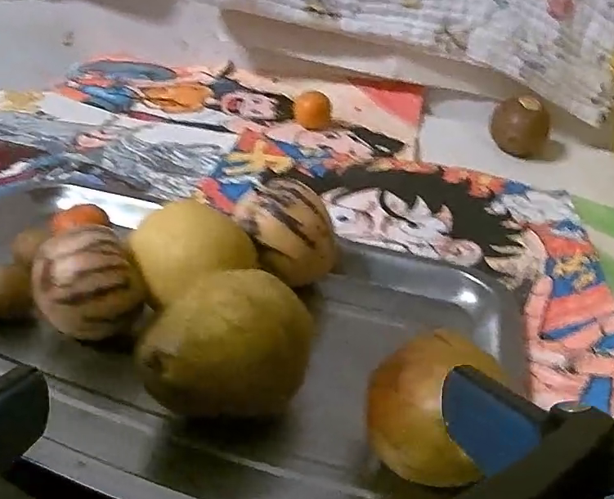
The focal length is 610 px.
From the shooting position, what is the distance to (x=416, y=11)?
526 mm

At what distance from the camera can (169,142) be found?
1.534 feet

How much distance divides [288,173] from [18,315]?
235mm

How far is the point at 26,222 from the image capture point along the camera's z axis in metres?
0.340

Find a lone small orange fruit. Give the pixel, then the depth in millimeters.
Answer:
(312,110), 516 millimeters

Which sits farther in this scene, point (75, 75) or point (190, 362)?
point (75, 75)

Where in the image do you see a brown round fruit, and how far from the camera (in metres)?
[521,124], 0.503 metres

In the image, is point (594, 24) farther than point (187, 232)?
Yes

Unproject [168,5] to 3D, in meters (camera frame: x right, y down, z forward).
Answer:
(-0.144, -0.261, 0.604)

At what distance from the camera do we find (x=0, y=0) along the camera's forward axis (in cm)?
64.1

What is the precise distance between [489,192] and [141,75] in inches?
14.65

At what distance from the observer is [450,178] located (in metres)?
0.445

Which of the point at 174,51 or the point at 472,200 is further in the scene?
the point at 174,51

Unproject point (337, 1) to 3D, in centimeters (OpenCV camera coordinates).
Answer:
(3.1, -23.0, 53.6)

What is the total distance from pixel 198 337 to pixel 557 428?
0.131 meters

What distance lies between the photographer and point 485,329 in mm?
288

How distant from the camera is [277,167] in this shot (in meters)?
0.446

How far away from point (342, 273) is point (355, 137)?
0.739 feet

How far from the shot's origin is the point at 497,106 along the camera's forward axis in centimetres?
57.3

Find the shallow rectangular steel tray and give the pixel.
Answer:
(410,290)
